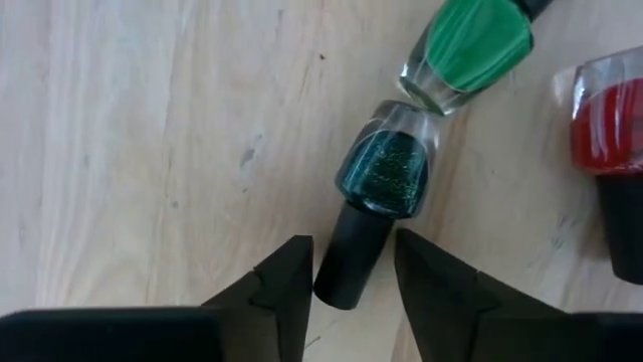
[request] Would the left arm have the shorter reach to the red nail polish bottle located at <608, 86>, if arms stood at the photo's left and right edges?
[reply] no
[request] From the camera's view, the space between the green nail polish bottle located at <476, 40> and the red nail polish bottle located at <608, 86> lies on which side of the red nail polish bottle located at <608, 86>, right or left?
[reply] left
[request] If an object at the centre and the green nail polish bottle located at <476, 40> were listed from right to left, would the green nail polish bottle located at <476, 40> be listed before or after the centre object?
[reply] before
